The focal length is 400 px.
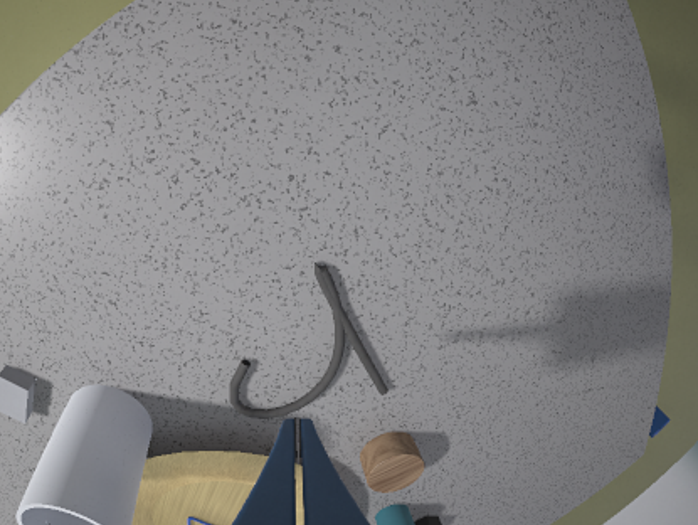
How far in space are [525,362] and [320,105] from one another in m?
0.255

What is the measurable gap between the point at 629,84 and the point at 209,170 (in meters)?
0.316

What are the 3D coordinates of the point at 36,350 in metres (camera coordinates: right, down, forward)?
(-0.210, 0.057, 0.202)

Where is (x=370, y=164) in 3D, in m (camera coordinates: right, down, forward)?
(0.013, -0.055, 0.217)

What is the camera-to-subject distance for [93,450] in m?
0.172

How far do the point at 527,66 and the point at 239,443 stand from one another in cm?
33.1

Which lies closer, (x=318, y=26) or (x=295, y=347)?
(x=318, y=26)

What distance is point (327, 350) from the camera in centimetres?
25.3

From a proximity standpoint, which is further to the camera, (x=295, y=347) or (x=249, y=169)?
(x=295, y=347)

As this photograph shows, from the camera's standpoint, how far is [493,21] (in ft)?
0.664

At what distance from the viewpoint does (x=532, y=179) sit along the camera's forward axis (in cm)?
24.5

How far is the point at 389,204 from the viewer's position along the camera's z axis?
0.748 feet

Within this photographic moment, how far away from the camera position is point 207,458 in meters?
0.248

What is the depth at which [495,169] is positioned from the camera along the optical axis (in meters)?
0.236

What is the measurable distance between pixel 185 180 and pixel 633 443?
2.143 feet

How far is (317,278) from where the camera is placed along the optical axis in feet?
0.748
